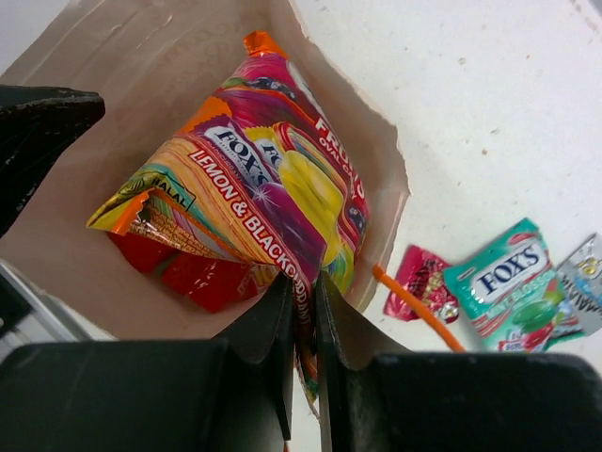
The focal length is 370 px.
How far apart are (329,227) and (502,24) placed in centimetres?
42.4

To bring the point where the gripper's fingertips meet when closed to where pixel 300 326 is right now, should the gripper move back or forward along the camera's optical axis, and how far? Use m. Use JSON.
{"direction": "back", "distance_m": 0.026}

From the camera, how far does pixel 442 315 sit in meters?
0.422

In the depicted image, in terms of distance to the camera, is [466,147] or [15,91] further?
[466,147]

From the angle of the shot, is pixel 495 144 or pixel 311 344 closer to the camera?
pixel 311 344

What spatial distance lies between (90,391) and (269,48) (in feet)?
0.603

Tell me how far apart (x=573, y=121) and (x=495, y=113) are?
97 mm

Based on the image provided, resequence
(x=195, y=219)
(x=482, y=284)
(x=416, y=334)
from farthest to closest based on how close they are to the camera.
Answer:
(x=416, y=334)
(x=482, y=284)
(x=195, y=219)

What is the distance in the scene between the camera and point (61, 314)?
422 mm

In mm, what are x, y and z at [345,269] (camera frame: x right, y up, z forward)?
(17, -17, 165)

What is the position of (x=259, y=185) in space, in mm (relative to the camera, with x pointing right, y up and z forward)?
(-17, 16, 131)

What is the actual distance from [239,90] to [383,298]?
1.126 ft

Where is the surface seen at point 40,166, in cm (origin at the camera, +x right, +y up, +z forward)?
(-11.0, 2.7, 15.1)

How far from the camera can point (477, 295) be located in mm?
400

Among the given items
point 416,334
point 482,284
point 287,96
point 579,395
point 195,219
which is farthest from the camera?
point 416,334

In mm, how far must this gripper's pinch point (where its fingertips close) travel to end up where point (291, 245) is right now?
25

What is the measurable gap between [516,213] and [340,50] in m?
0.283

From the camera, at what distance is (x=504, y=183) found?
438mm

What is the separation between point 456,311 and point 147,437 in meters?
0.439

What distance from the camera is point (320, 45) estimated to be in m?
0.418

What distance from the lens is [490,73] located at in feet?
1.403

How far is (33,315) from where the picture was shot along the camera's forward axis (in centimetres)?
42.0

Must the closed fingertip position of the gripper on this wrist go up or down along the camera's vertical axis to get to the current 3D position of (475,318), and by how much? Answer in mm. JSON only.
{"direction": "down", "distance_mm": 77}

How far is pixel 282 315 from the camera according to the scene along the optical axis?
0.306 ft

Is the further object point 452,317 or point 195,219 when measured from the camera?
point 452,317

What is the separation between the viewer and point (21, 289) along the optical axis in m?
0.418

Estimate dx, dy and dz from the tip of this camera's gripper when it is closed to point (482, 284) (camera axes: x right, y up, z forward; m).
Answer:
(0.191, -0.040, 0.253)
